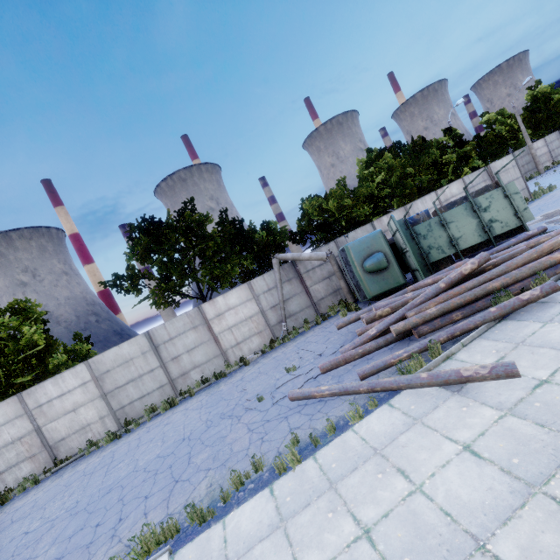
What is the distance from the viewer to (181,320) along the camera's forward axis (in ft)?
48.4

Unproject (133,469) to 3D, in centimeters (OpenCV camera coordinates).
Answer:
(-469, 606, 895)

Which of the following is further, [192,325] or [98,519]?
[192,325]

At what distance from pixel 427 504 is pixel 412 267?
1066 cm

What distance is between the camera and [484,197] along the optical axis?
13320mm

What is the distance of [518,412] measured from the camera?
4547 millimetres

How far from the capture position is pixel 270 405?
8.77m

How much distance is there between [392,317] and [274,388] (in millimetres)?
4732

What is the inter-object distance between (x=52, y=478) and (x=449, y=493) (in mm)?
14965

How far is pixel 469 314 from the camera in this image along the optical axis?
8.23 m

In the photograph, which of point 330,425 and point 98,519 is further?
point 98,519

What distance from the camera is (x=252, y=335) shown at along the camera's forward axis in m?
15.5

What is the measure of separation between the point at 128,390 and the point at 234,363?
5241 mm

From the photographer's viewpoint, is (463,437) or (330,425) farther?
(330,425)

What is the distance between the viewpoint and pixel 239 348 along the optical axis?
50.1 feet

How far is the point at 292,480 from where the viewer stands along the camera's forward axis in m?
5.39

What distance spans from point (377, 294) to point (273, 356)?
5695 millimetres

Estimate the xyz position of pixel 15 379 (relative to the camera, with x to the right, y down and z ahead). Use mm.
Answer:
(-12776, 4794, 13516)

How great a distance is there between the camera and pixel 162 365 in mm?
14188

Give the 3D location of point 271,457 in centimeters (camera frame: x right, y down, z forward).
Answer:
(-19, 402, 636)

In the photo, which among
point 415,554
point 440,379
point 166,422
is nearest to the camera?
point 415,554

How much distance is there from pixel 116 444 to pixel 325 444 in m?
10.4

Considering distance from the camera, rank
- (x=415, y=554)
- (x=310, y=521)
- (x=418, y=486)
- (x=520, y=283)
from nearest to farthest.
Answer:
(x=415, y=554) < (x=418, y=486) < (x=310, y=521) < (x=520, y=283)
